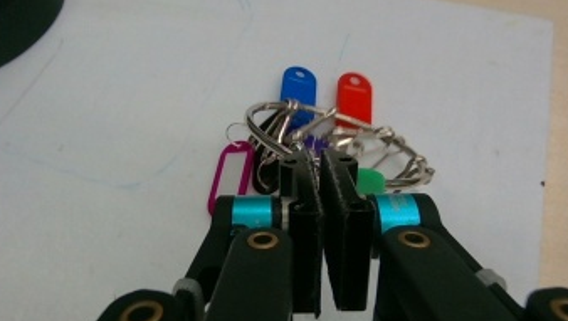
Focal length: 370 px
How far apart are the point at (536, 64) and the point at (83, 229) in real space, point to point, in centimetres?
28.9 cm
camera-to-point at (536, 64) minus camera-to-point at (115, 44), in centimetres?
-3.5 cm
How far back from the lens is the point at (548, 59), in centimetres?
23.4 cm
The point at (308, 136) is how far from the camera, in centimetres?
20.3 cm
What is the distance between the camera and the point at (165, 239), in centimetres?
19.2 cm
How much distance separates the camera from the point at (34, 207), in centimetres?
20.7 cm
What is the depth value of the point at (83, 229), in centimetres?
19.8 cm
